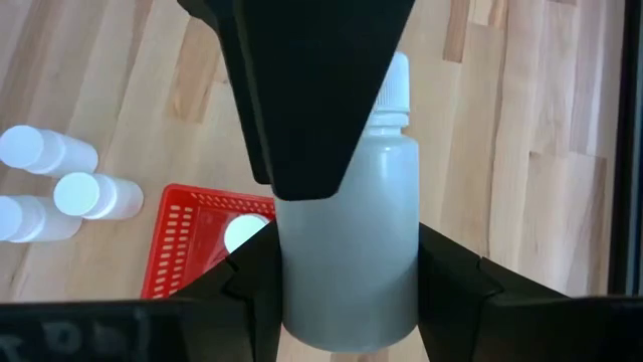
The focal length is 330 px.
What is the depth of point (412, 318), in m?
0.086
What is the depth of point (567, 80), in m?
0.370
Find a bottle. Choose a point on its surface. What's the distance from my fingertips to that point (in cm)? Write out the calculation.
Where the fingertips would meet: at (351, 233), depth ≈ 10.9 cm
Bottle: at (349, 232), depth ≈ 7.6 cm
Forward = object depth - fingertip depth = 7.6 - 10.9 = -3.3 cm
Right of the fingertips ≈ -0.4 cm
Down from the fingertips ≈ -0.6 cm
Total distance = sqrt(forward^2 + right^2 + down^2) = sqrt((-3.3)^2 + (-0.4)^2 + (-0.6)^2) = 3.4 cm
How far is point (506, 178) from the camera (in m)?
0.350
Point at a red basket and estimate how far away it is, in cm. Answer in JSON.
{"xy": [197, 210], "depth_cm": 32.1}
